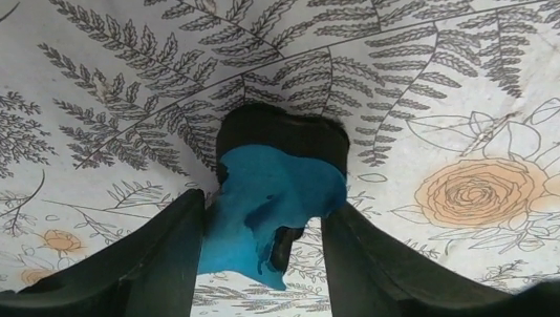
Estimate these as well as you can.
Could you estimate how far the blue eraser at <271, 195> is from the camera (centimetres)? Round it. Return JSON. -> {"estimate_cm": 13}
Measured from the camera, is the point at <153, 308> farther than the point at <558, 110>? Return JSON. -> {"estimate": false}
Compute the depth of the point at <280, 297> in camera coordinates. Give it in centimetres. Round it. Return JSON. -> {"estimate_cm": 23}
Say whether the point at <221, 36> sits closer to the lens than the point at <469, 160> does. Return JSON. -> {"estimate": true}
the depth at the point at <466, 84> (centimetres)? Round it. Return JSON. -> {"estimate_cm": 11}
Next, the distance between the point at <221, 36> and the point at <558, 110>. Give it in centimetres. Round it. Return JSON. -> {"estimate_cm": 9}
